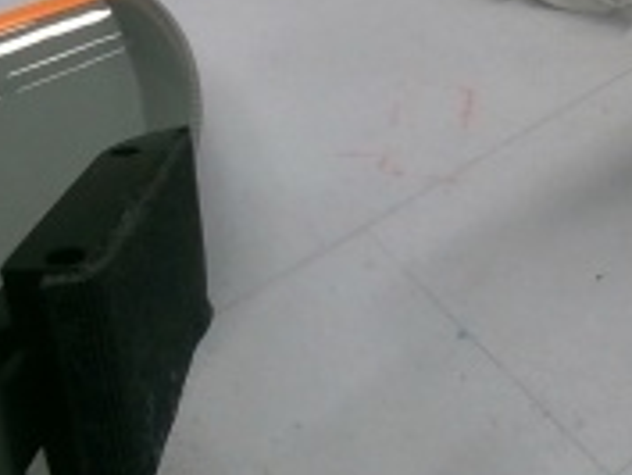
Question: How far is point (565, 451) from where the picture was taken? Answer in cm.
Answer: Point (565, 451) sits about 18 cm away.

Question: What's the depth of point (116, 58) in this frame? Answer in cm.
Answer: 26 cm or so.

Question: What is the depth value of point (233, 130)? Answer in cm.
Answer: I'd estimate 24 cm.

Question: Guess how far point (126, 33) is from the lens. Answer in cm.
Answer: Roughly 26 cm from the viewpoint.

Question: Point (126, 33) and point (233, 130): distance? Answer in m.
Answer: It comes to 0.05 m.

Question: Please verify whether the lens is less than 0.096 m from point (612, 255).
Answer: No

